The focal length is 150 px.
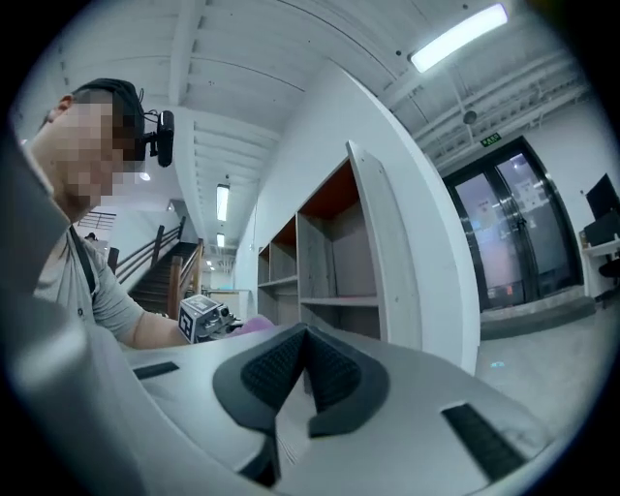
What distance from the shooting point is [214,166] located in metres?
2.017

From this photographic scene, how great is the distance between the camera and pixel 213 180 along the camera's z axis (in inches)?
91.13

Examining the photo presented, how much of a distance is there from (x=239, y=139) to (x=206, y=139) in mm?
505

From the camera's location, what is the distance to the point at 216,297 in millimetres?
1459

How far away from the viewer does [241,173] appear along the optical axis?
7.505ft

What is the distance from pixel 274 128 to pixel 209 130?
895mm

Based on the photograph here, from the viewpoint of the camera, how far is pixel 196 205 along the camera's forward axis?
9.302ft

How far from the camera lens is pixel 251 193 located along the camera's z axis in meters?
2.809

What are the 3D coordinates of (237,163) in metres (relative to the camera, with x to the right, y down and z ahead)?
(-1.187, -1.415, 2.061)

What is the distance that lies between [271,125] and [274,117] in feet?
0.386

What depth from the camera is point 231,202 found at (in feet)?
9.806

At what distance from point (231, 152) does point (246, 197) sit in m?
1.117

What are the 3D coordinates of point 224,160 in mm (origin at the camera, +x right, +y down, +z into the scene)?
(-1387, -1438, 1952)

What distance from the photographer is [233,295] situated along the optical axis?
5.376ft
